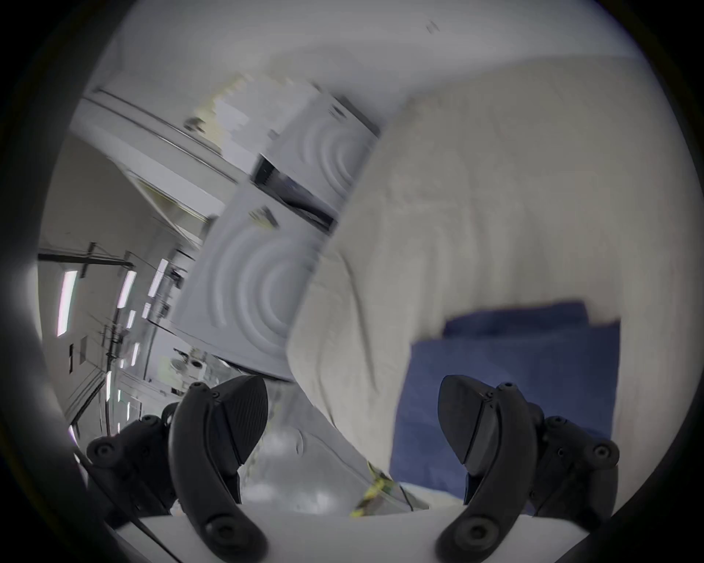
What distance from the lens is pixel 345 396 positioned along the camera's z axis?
0.325 m

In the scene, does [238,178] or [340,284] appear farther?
[238,178]

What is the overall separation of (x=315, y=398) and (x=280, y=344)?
0.943 feet

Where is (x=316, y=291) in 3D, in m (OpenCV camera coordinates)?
(-0.097, 0.027, 0.554)

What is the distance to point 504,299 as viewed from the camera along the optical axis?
0.625 feet

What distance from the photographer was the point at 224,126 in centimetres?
63.0

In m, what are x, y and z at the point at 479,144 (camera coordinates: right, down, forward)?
(0.244, -0.267, 0.296)

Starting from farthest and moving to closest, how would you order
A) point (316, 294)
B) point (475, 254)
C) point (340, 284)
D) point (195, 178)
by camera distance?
point (195, 178), point (316, 294), point (340, 284), point (475, 254)

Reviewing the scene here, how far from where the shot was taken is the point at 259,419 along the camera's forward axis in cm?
8.0

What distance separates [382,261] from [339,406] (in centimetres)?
28.1

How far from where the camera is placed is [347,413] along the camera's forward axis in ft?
1.033

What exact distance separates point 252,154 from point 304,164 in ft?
0.682

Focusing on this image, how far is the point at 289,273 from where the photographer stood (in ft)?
2.209

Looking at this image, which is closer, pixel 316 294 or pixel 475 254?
pixel 475 254

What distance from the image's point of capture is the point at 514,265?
0.632 ft

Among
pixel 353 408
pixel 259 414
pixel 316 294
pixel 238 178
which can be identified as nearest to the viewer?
pixel 259 414

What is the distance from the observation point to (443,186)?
33.2cm

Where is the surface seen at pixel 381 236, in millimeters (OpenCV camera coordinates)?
(58, -92, 416)

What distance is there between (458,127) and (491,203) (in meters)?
0.291

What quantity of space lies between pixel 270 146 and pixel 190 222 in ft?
13.037

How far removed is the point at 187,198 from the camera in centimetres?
130.8

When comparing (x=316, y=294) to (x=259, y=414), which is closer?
(x=259, y=414)

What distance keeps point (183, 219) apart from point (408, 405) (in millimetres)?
4671
